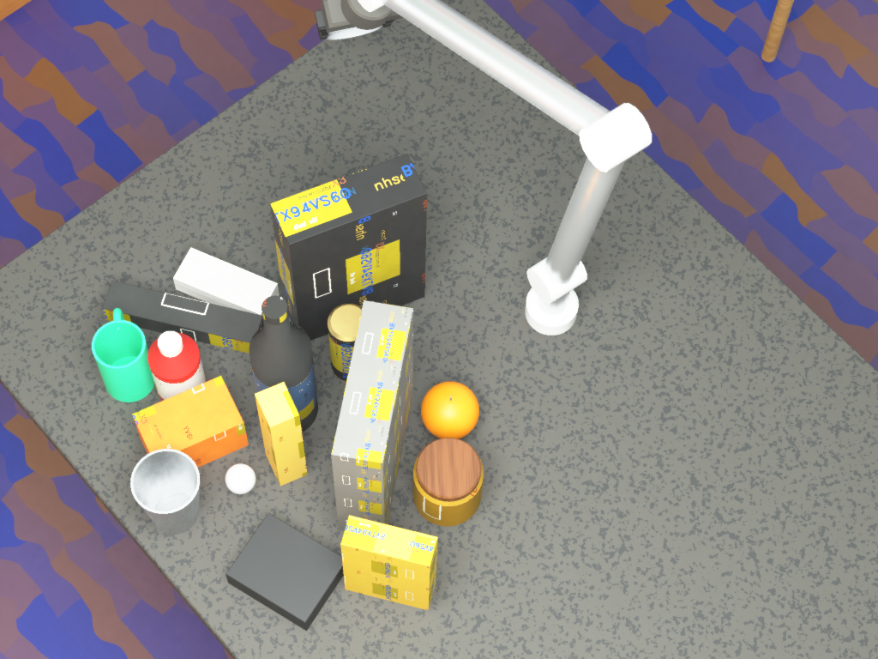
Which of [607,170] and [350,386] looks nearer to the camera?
[607,170]

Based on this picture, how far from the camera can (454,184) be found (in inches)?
100.63

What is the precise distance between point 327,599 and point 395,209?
0.493 m

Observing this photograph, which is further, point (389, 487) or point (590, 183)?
point (389, 487)

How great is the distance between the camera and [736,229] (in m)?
3.414

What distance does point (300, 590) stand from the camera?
2.263m

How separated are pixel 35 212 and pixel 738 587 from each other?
5.436 ft

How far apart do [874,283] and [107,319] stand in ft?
5.065

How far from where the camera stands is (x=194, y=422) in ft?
7.588

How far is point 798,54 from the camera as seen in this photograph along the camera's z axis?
11.755 ft

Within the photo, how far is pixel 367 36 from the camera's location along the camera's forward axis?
8.723 ft

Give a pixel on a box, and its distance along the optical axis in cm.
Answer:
(352, 243), 225.7 cm

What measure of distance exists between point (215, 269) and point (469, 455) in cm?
44.8

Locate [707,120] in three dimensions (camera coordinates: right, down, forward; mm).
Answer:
(513, -399, 3515)

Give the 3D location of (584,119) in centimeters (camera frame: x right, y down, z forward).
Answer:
(15.7, -22.6, 198.7)

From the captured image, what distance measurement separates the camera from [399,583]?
2225 mm

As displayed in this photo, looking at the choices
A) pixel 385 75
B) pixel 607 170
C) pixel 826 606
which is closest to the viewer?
pixel 607 170

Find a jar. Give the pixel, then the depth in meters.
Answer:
[448, 481], 2.260 meters

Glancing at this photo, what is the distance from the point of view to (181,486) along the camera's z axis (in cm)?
233.5
